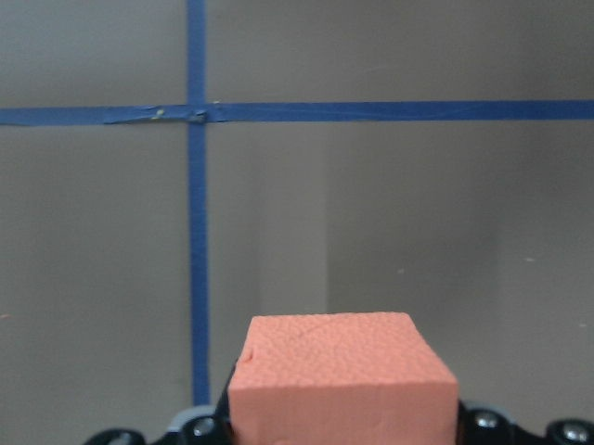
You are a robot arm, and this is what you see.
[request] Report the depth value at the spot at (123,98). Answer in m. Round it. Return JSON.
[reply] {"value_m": 0.23}
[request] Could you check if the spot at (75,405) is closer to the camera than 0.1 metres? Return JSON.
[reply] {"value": false}
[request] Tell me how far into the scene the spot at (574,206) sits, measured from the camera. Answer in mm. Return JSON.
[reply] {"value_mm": 223}
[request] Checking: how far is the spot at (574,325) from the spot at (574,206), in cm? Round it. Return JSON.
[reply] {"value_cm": 6}
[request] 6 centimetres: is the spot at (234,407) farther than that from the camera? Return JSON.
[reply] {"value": true}
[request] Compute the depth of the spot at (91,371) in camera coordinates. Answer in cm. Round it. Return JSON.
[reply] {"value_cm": 24}
